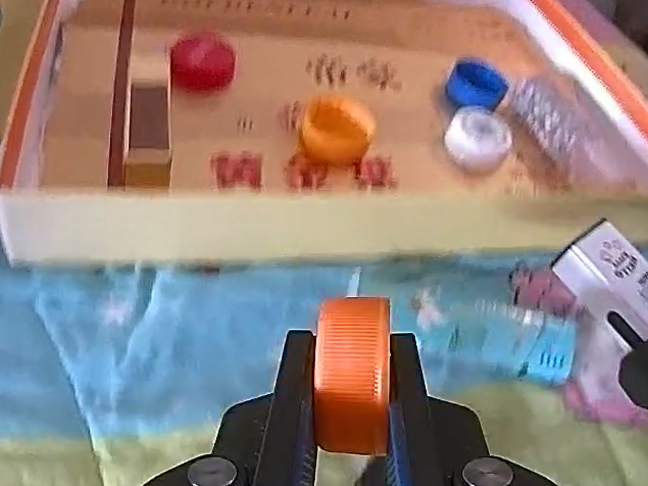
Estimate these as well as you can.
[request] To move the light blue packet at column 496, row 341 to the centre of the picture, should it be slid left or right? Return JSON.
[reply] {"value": "left"}
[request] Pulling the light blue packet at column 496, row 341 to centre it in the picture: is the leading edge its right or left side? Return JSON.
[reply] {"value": "left"}
